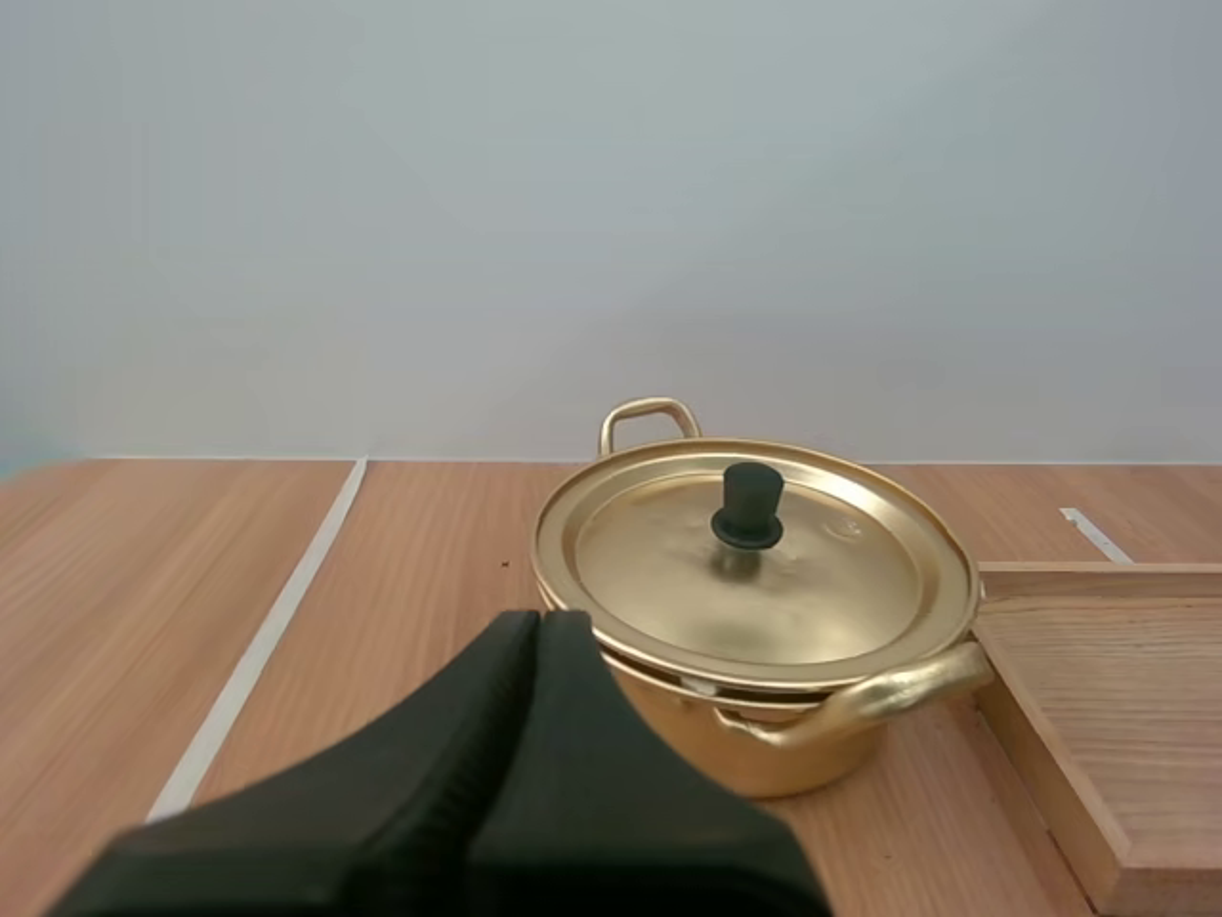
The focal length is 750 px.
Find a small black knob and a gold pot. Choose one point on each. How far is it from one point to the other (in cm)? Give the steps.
Small black knob: pixel (745, 524), depth ≈ 28.5 cm
Gold pot: pixel (778, 600), depth ≈ 26.0 cm
Gap in the image plane ≈ 2.5 cm
Depth gap = 28.5 - 26.0 = 2.5 cm
Distance = sqrt(gap in the image plane^2 + depth gap^2) = sqrt(2.5^2 + 2.5^2) = 3.5 cm
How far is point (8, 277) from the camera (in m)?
0.438
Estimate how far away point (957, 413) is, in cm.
49.7
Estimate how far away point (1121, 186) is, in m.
0.427
